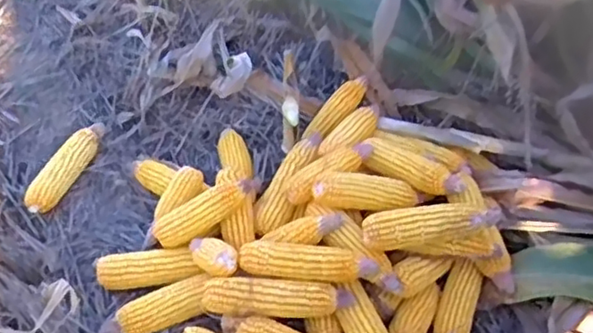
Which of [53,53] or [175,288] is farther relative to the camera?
[53,53]

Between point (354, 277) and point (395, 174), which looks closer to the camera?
point (354, 277)

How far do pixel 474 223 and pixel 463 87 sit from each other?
1.401ft

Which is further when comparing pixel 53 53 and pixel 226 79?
pixel 53 53

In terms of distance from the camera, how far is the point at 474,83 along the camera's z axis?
4.227 ft

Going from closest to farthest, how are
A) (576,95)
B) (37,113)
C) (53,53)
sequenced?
(576,95) → (37,113) → (53,53)

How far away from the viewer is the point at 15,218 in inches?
45.76

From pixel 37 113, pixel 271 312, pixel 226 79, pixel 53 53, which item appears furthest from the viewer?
pixel 53 53

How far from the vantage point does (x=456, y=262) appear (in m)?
1.052

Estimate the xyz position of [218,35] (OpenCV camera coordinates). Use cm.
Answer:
(-18.4, -30.9, 150.1)

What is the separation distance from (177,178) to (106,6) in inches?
30.85

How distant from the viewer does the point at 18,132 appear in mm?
1348

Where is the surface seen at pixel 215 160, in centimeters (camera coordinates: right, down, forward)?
(-16.0, -1.1, 125.8)

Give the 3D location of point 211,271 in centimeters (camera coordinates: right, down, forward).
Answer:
(-12.8, 15.8, 96.5)

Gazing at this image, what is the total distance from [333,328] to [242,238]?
21.1 cm

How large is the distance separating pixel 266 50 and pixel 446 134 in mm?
494

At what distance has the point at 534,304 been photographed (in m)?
1.003

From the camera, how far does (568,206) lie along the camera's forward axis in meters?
1.076

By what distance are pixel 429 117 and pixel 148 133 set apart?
58.3 centimetres

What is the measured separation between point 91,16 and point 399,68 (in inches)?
32.09

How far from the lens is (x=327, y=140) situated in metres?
1.156

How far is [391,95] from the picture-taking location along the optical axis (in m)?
1.290

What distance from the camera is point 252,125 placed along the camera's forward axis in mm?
1340
